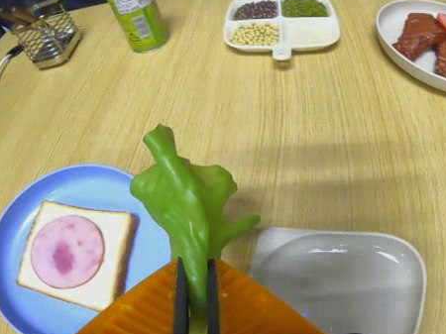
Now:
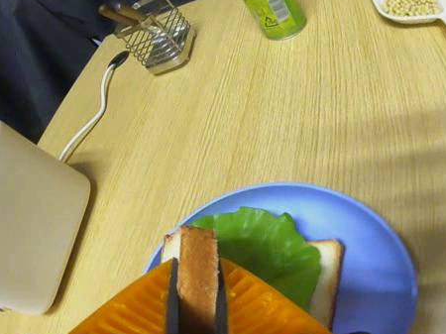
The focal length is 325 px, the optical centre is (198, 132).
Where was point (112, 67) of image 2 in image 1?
[8, 57]
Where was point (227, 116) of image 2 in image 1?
[80, 112]
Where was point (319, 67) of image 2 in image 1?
[161, 80]
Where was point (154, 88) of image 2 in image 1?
[35, 81]
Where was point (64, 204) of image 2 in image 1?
out of view
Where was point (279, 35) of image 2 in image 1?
[141, 49]
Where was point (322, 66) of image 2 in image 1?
[163, 80]
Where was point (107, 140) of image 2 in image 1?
out of view
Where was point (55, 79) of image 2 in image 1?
out of view
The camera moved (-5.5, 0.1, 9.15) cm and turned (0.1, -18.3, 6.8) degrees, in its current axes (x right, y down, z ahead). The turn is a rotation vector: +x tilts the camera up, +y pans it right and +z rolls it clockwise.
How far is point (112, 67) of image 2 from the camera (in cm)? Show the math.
In image 1: (8, 57)
Lens distortion: too large to triangulate
Depth ≈ 61.7 cm
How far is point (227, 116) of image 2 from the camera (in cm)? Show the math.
In image 1: (80, 112)
Lens distortion: too large to triangulate
Depth ≈ 36.5 cm
